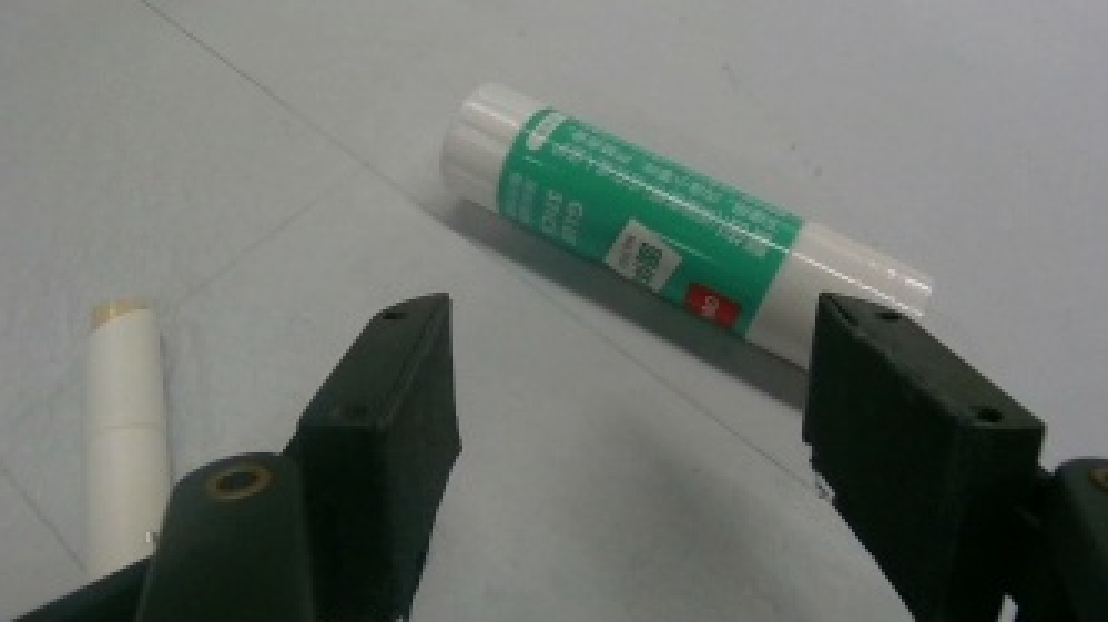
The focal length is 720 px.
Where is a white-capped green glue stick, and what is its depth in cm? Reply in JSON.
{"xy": [727, 254], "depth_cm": 13.2}
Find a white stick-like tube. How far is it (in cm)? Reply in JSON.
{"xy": [124, 407], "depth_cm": 12.3}
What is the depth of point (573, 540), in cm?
12.7
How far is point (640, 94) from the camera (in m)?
0.19
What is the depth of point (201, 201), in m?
0.16
